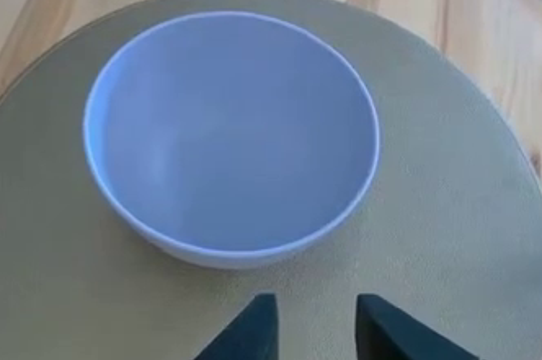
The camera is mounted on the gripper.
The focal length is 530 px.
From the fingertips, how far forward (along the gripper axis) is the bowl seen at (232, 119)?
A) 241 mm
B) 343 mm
A)
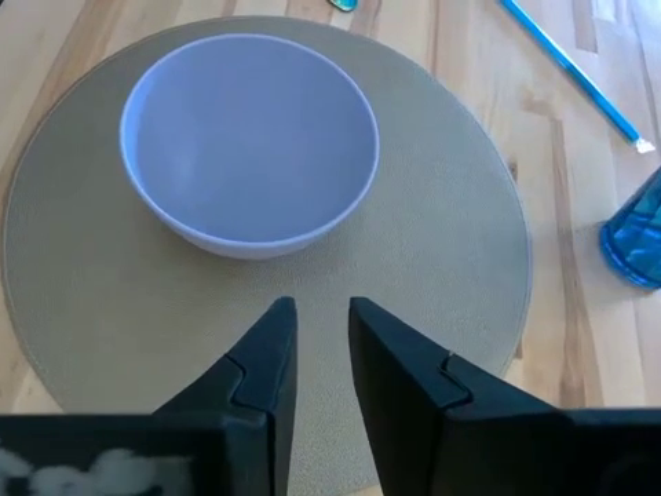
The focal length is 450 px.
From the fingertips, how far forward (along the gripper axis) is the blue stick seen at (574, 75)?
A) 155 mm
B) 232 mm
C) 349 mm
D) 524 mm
C)
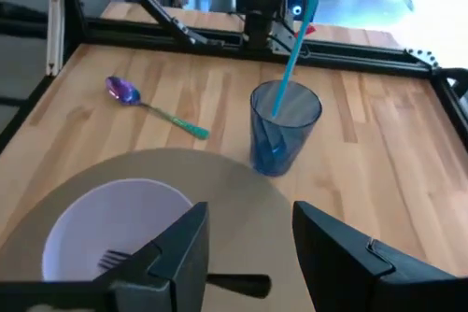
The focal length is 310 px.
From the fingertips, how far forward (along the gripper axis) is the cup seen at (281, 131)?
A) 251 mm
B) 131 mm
A)
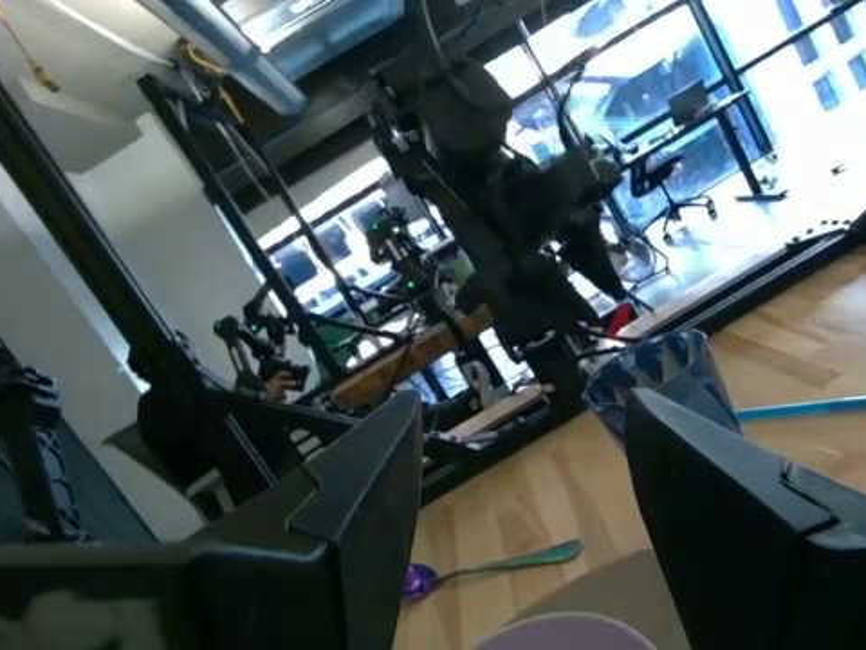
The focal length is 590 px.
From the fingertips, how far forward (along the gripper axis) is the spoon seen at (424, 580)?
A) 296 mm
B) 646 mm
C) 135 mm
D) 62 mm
A)
